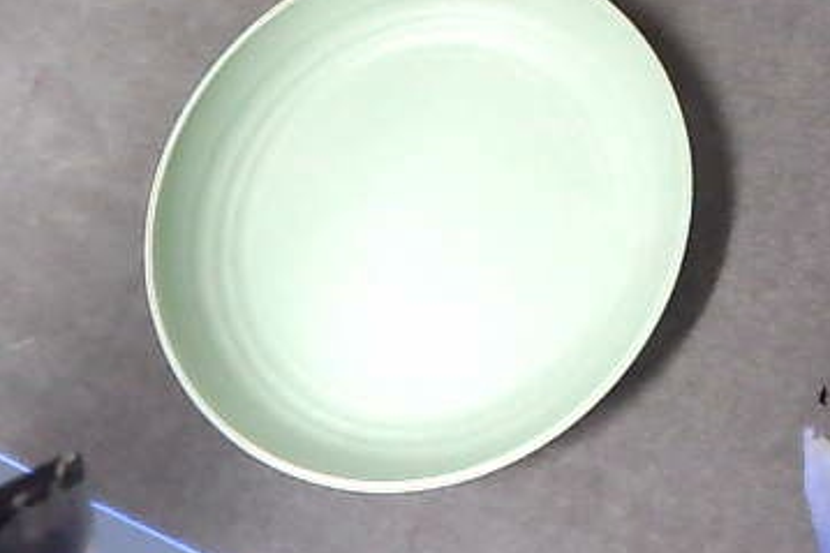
Should the hand be moved left or right to match up with the plate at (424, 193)?
Answer: left
After going 47cm forward, am I still short of the plate?
Answer: no
